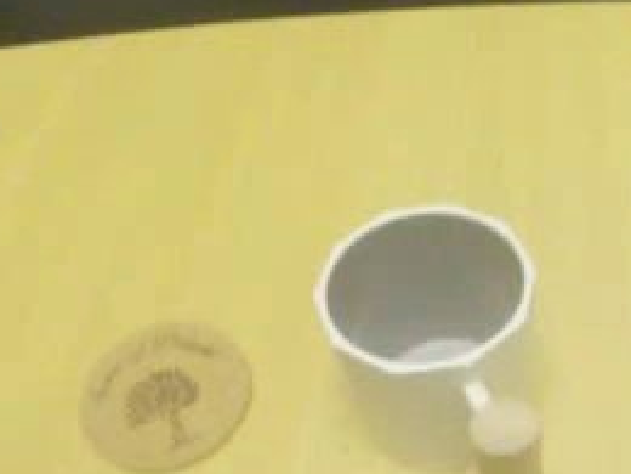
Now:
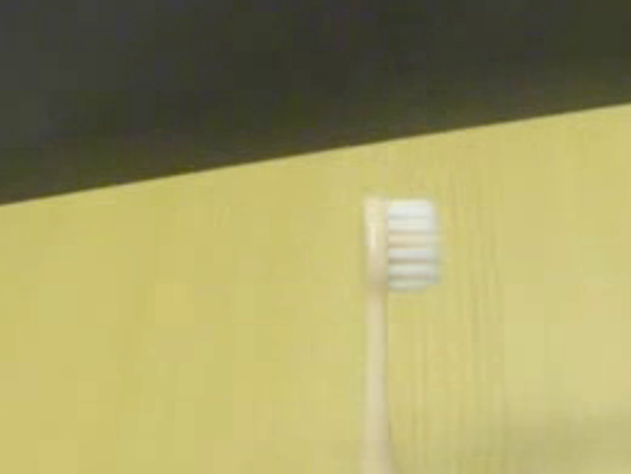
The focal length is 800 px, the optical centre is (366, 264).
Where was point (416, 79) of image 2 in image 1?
out of view
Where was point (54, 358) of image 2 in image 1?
[174, 118]
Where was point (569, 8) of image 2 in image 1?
out of view
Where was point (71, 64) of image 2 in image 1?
out of view
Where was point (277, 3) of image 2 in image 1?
out of view
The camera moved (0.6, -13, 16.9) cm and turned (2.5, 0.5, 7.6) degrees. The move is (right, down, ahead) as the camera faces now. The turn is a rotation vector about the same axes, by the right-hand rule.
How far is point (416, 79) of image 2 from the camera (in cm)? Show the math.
Match in image 1: out of view, so can't triangulate
Depth by eye ≈ 52.6 cm
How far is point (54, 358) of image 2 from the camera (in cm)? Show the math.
Match in image 1: (174, 118)
Lens distortion: too large to triangulate
Depth by eye ≈ 39.0 cm
